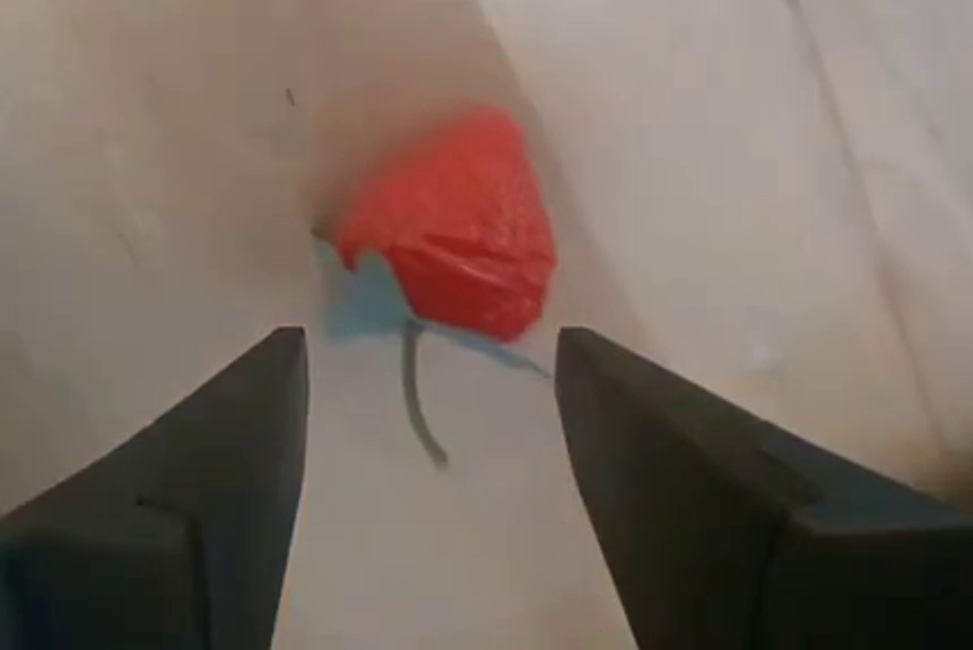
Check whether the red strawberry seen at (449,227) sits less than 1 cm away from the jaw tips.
no
